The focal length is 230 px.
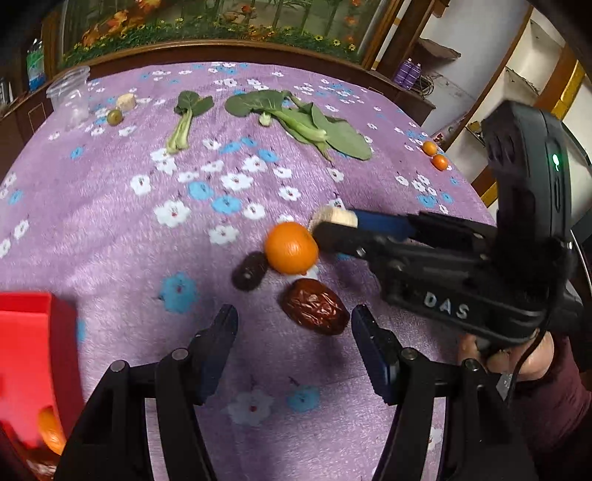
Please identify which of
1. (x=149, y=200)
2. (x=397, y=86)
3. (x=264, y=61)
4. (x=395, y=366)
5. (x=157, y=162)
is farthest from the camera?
(x=397, y=86)

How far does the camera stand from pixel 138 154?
17.7cm

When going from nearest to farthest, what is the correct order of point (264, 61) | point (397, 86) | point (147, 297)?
point (147, 297), point (264, 61), point (397, 86)

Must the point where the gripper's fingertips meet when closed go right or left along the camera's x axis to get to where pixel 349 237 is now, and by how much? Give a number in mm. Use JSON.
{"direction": "right", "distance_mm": 32}

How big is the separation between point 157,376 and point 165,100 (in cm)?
35.6

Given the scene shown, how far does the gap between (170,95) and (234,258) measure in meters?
0.305

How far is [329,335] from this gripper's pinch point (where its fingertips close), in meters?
0.033

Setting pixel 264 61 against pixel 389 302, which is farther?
pixel 264 61

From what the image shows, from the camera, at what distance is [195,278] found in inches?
5.40

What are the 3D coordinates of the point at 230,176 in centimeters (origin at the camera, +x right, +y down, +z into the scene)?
(-5.8, -6.5, 19.2)

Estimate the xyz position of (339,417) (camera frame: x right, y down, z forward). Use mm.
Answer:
(28, 106, 113)

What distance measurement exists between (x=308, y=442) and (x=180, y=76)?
1.789 feet

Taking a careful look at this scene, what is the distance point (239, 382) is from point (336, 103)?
46.8 cm

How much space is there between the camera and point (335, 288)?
0.163m

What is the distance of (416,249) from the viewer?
101mm

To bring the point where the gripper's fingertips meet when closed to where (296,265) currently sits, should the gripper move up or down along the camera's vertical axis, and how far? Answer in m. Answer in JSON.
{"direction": "up", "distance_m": 0.025}

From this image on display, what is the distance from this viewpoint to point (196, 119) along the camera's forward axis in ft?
0.755

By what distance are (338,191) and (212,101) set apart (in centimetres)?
23.0

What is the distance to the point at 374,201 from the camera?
0.762ft

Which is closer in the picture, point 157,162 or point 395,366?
point 395,366

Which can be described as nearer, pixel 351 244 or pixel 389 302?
pixel 389 302

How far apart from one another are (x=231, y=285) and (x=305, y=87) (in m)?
0.456

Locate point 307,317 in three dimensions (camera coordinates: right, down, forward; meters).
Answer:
(0.007, 0.040, 0.128)

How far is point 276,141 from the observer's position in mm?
239

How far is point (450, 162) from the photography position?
40.7 centimetres

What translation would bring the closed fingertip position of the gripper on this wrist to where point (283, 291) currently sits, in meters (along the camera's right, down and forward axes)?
(-0.008, -0.007, 0.020)

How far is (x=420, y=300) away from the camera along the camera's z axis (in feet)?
0.271
